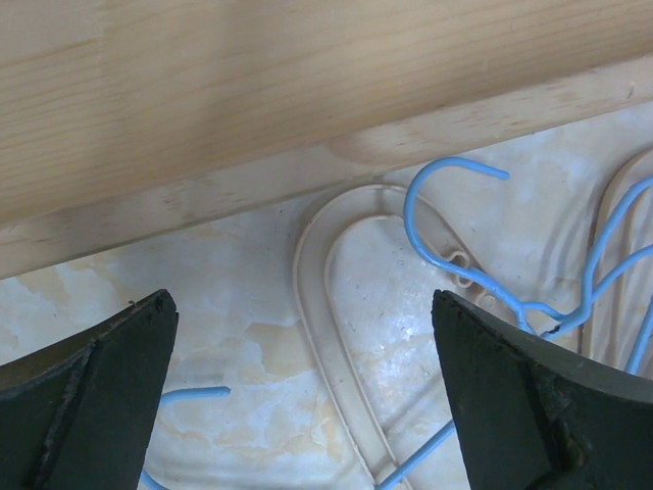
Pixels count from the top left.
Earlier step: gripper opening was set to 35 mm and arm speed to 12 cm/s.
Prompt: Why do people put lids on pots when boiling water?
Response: A lid traps heat, so the water boils faster.

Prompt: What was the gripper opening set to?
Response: The gripper opening was set to 35 mm.

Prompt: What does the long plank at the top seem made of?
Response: Light-coloured wood

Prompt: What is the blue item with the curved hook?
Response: Hanger

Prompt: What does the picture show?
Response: Two dark gripper fingers are above blue and beige clothes hangers on a marbled surface, beside a pale wooden board.

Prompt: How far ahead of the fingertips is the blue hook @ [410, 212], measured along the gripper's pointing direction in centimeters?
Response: 4.8 centimetres.

